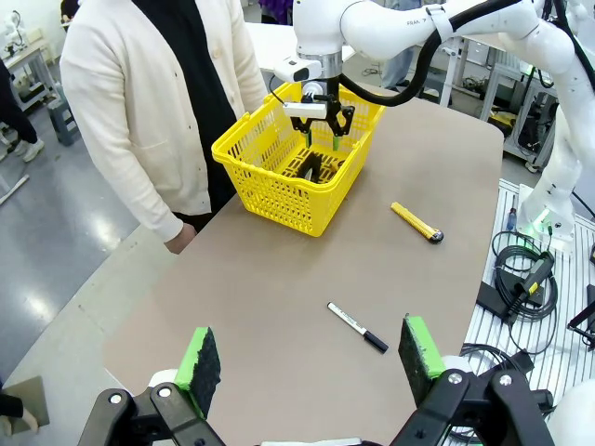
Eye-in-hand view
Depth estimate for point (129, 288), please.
Approx. 1.67 meters.

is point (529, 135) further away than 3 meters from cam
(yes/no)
No.

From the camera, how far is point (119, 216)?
Approx. 2.04 meters.

